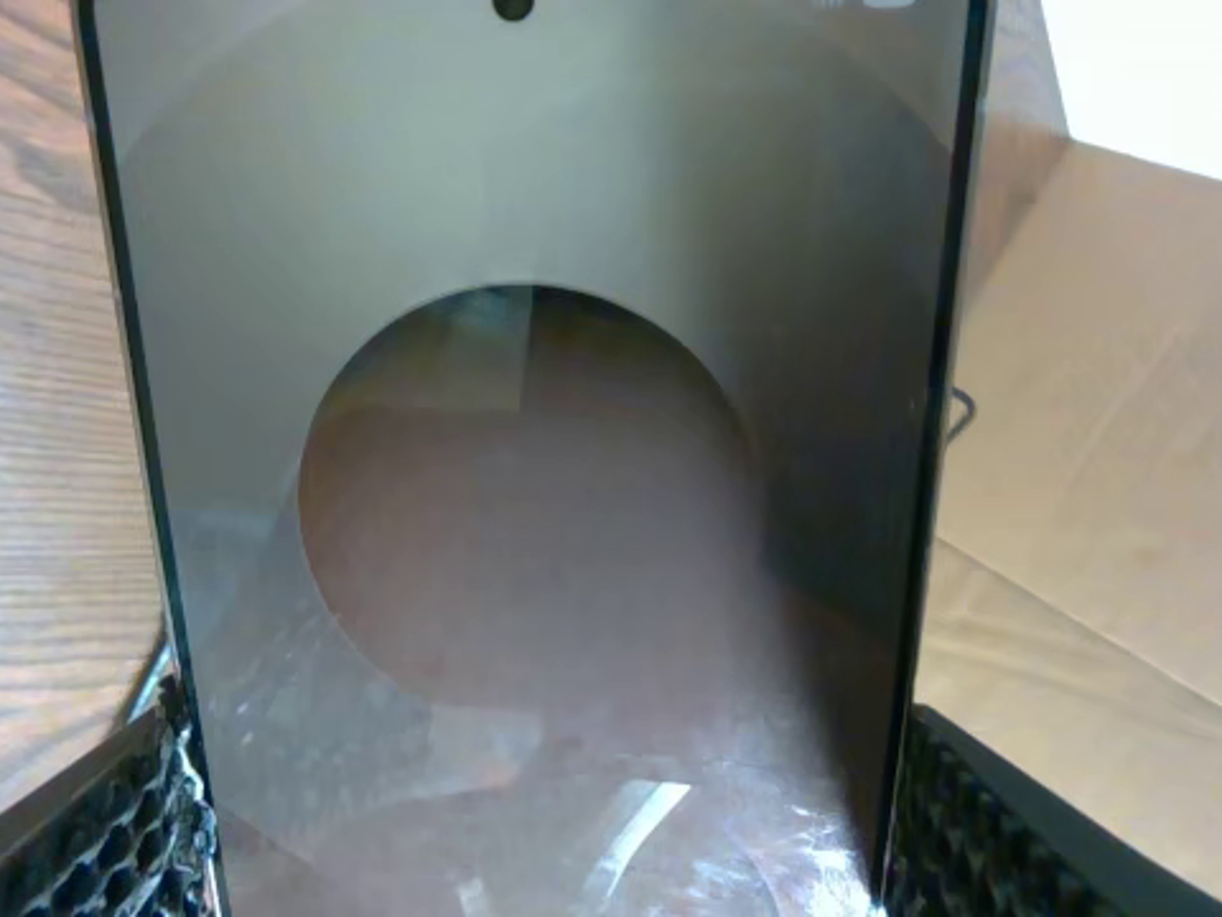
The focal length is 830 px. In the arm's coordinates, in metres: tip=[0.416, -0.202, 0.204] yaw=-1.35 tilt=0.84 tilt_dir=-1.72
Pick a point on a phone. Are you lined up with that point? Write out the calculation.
Phone: pixel (538, 510)
Going straight down, the gripper lands at: (557, 752)
Offset right in the image ≈ 0.007 m (as if seen from straight overhead; perspective puts the point's pixel left of the landing spot)
Offset up in the image ≈ 0.028 m
Image right, in the arm's axes = (cos(yaw), sin(yaw)) = (cos(-1.35), sin(-1.35)) = (0.219, -0.976)
Image up, in the arm's axes = (-sin(yaw), cos(yaw)) = (0.976, 0.219)
Move = offset right × image right + offset up × image up = 0.007 × (0.219, -0.976) + 0.028 × (0.976, 0.219) = (0.029, -0.001) m
New position = tip + move = (0.416, -0.202) + (0.029, -0.001) = (0.445, -0.203) m
Length of the move = √(0.029² + (-0.001)²) = 0.029 m
Lined up (within 0.02 m)? 0.029 ≥ 0.02, so no
